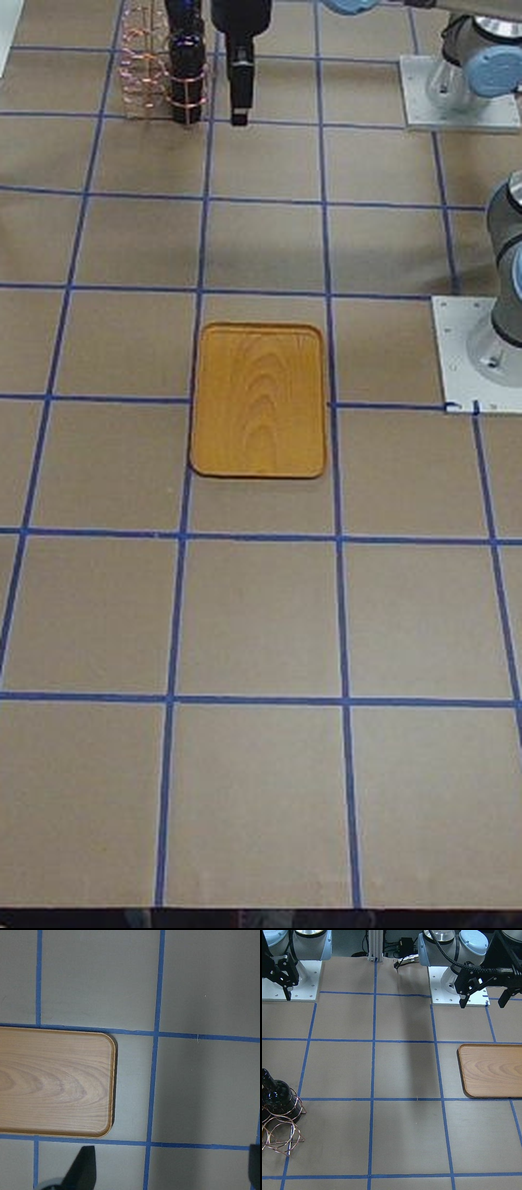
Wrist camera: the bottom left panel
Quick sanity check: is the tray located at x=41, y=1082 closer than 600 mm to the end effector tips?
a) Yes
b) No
a
